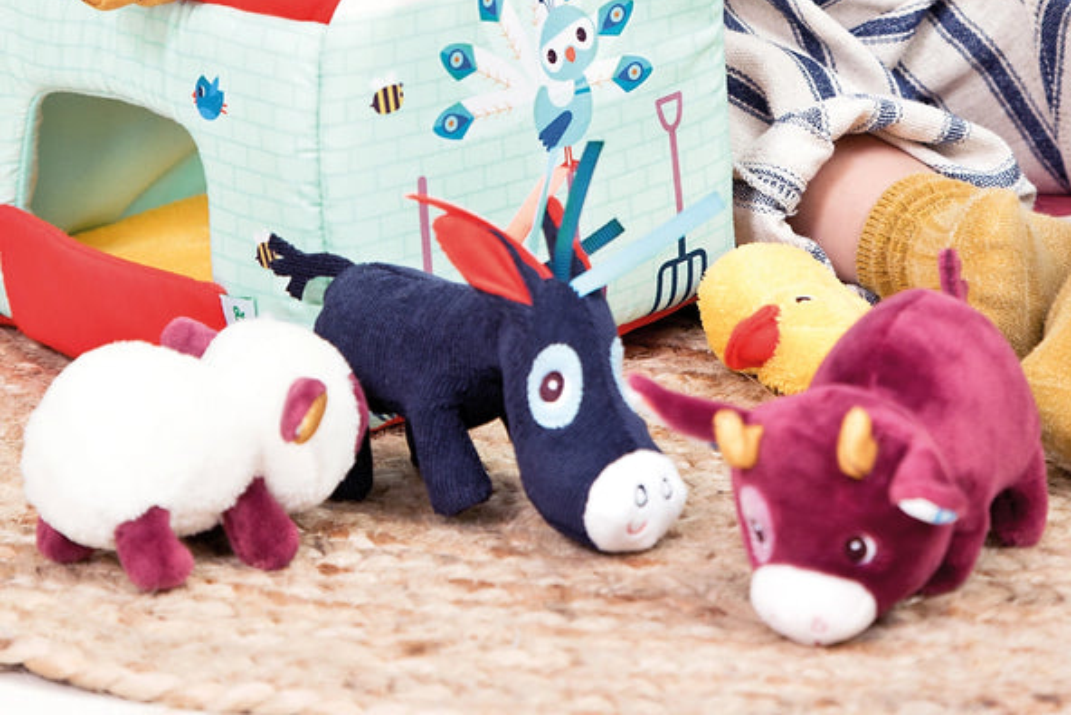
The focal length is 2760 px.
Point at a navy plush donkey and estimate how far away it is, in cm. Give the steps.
Location: (500, 373)
Edges: (275, 236), (673, 522)
Apparent size = √((673 - 275)² + (522 - 236)²) = 490 px
Actual size ≈ 15.6 cm
Depth = focal length · actual size / apparent size = 2760 · 15.6 / 490 = 87.9 cm
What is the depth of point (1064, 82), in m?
1.170
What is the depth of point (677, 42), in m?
1.053
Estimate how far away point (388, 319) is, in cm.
90.2
